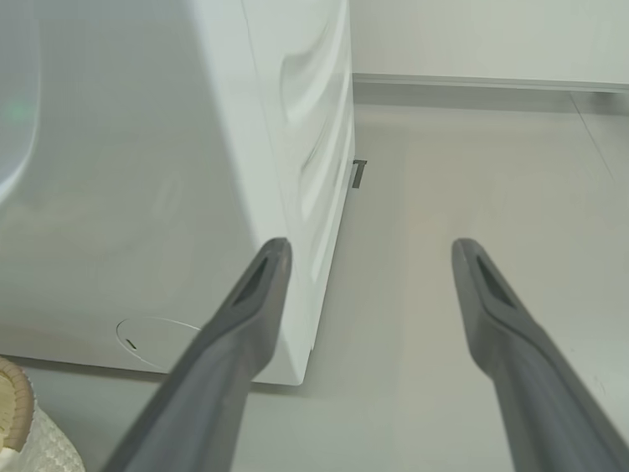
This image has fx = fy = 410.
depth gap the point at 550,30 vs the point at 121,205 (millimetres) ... 375
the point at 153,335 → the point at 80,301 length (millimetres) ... 54
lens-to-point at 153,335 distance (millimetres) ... 317
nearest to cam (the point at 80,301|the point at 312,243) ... point at 80,301
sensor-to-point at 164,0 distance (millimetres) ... 155
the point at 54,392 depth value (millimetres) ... 387
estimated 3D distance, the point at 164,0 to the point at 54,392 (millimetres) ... 370
